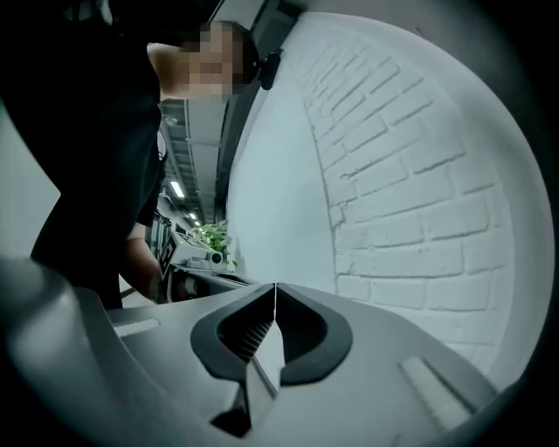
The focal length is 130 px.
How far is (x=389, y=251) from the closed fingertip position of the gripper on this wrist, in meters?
0.26

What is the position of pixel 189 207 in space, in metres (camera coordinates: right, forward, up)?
(-3.502, 4.469, 0.563)

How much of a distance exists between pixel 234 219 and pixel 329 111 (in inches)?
69.26

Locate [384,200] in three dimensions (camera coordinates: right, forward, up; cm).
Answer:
(22.1, 23.5, 4.6)

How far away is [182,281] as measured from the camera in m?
0.14

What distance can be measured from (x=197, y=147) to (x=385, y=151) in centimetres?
252.2

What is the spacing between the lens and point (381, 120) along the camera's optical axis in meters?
0.22

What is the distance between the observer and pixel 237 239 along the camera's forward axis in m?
1.61

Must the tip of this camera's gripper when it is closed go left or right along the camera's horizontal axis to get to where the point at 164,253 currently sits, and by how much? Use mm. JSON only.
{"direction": "left", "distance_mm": 171}

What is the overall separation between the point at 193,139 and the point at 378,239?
97.99 inches

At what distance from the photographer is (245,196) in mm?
1313

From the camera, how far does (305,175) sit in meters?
0.48

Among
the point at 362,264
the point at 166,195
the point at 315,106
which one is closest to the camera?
the point at 362,264

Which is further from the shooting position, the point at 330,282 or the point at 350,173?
the point at 330,282

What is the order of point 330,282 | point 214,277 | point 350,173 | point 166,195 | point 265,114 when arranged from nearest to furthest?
point 214,277 < point 350,173 < point 330,282 < point 265,114 < point 166,195

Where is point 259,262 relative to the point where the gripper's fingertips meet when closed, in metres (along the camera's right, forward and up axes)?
(-0.132, 0.762, -0.222)

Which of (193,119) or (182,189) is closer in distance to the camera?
(193,119)

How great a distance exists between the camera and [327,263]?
36.6 centimetres

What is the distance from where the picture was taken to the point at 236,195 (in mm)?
1836

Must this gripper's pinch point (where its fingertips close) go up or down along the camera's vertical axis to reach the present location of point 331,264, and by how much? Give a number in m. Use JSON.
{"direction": "down", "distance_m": 0.068}

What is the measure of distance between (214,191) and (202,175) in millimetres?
754

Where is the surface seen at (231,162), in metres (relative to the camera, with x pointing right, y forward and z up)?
(-1.028, 2.527, 1.238)

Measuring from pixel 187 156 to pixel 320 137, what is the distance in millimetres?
2938

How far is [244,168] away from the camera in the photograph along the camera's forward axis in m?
1.48

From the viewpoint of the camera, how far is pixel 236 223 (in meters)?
1.70

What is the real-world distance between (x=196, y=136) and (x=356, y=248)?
2410 millimetres

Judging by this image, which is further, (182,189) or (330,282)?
(182,189)
